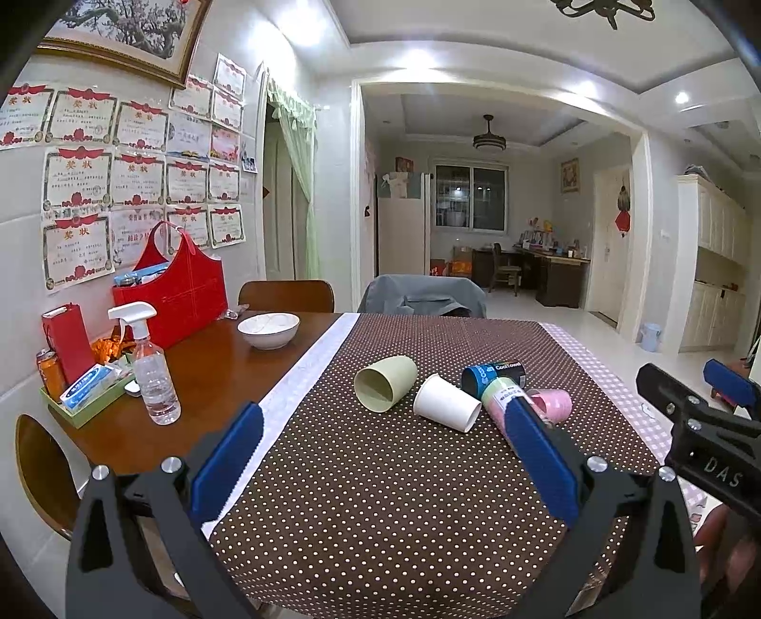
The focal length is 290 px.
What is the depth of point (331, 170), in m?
2.316
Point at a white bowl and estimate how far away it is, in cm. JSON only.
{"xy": [265, 338], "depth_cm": 67.4}
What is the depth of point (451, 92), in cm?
213.6
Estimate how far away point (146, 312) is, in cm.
36.2
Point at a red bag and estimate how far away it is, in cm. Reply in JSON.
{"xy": [189, 297], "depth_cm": 77.4}
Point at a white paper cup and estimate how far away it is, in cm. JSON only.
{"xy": [440, 400], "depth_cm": 41.5}
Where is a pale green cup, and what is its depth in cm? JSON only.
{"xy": [389, 379], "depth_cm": 45.0}
